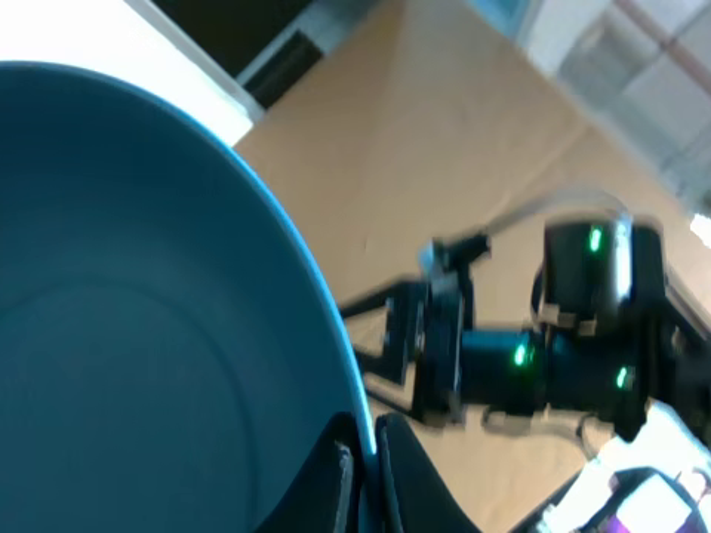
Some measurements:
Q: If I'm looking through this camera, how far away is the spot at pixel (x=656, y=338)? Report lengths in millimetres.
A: 287mm.
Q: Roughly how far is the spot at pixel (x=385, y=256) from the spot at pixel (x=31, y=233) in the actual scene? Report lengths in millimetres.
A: 695mm.
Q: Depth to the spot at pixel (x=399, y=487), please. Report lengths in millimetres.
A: 64mm.
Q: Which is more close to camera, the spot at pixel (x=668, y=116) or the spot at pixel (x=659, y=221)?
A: The spot at pixel (x=659, y=221).
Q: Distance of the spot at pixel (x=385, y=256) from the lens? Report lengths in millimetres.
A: 829mm.
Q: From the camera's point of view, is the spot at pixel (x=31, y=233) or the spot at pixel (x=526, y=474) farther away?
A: The spot at pixel (x=526, y=474).
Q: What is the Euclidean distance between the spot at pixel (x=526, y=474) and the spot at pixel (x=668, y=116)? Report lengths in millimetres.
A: 2655mm.
